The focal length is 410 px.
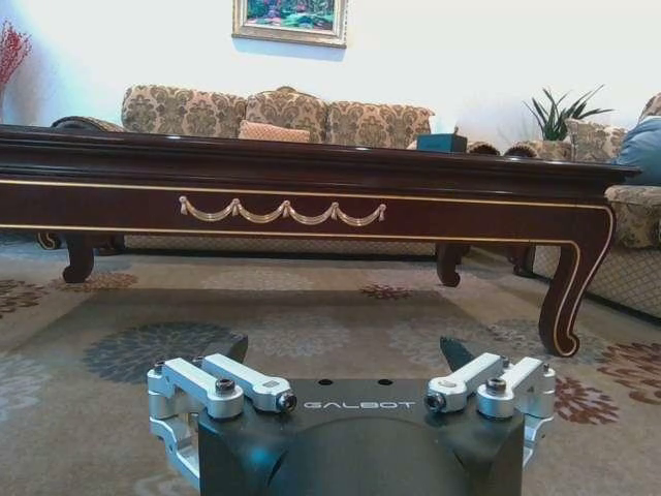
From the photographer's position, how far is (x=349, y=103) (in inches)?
106.73

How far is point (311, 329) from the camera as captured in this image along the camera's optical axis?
120.1cm

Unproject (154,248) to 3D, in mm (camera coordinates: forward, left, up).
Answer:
(2056, 871, 12)

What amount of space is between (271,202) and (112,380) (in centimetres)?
51.0

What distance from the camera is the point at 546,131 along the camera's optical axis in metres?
2.939

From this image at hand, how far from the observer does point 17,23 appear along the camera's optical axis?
8.454 feet

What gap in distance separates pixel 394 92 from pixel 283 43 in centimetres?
86.4

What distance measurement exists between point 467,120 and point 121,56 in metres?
2.511

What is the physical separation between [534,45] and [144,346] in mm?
3416

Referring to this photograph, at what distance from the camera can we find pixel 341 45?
2.860m

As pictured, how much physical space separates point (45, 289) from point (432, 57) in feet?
9.307

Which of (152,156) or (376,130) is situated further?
(376,130)

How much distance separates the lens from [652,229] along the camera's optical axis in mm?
1306

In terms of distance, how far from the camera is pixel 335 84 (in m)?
2.914

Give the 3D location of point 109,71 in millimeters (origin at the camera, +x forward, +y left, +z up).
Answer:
(2696, 1448, 1206)

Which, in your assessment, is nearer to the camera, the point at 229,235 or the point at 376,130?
the point at 229,235

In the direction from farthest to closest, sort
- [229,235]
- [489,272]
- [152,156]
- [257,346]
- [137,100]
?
[137,100]
[489,272]
[257,346]
[229,235]
[152,156]

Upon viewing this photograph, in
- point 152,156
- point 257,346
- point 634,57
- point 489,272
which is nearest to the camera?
point 152,156

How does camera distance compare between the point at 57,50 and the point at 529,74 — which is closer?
the point at 57,50

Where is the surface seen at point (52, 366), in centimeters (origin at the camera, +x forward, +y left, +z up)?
(89.9, 61.3, -25.9)

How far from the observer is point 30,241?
7.406ft

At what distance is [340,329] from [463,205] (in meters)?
0.512

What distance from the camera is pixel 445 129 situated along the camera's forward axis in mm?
1299
